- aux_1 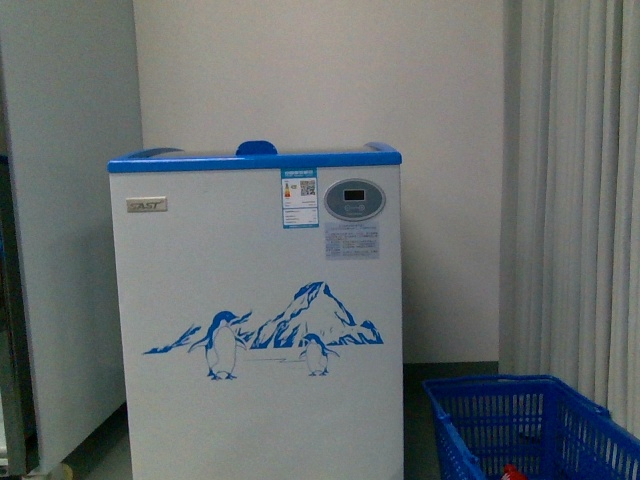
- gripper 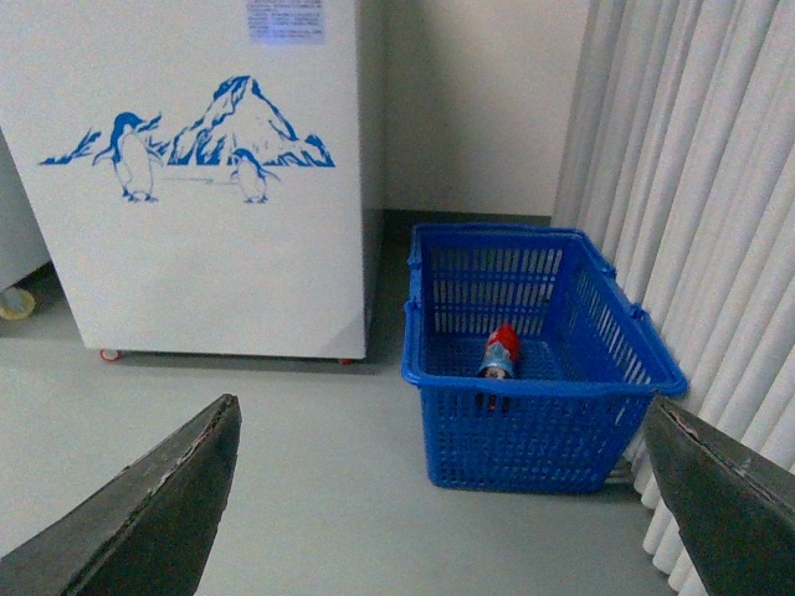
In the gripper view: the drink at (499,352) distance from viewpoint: 92 cm
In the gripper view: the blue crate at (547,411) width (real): 34 cm
